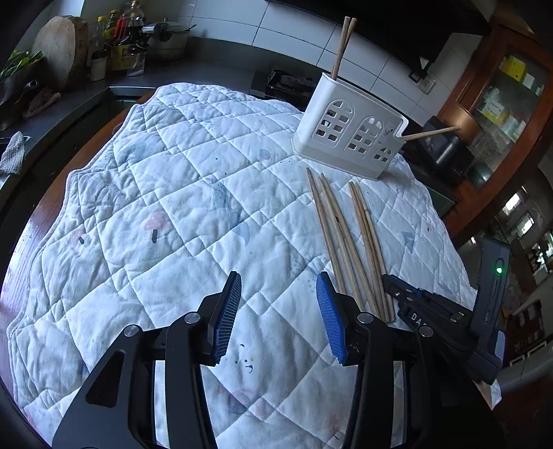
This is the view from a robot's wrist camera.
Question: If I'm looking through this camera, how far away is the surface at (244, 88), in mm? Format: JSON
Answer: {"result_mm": 566}

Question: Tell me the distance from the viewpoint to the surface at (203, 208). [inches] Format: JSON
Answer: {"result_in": 8.4}

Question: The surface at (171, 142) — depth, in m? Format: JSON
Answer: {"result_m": 0.264}

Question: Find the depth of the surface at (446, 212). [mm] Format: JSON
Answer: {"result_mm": 895}

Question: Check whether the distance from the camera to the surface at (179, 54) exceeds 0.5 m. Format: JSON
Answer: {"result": true}

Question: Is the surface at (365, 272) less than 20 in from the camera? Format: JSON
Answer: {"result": true}

